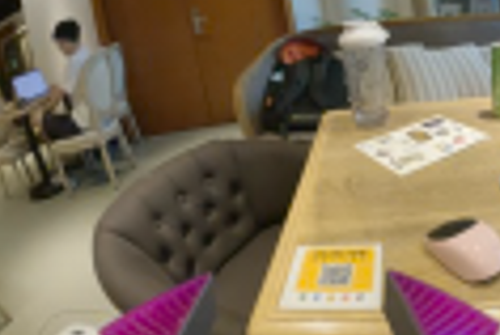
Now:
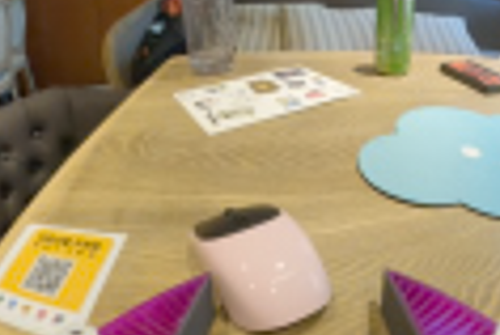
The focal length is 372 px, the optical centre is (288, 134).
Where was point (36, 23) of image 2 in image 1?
[134, 71]
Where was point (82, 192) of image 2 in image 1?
[329, 222]
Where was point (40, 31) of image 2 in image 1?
[139, 79]
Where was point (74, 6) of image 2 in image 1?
[172, 54]
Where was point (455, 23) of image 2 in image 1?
out of view
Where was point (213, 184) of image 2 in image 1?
[421, 208]
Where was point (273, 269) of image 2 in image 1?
[487, 244]
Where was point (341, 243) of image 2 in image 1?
out of view
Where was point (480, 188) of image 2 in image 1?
out of view
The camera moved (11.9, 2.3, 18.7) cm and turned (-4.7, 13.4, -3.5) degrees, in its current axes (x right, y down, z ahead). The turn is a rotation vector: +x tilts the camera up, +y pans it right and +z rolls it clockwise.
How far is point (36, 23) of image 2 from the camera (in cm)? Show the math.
Match in image 1: (134, 71)
Lens distortion: too large to triangulate
Estimated depth ≈ 268.3 cm
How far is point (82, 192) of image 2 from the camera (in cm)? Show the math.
Match in image 1: (329, 222)
Lens distortion: too large to triangulate
Estimated depth ≈ 29.3 cm
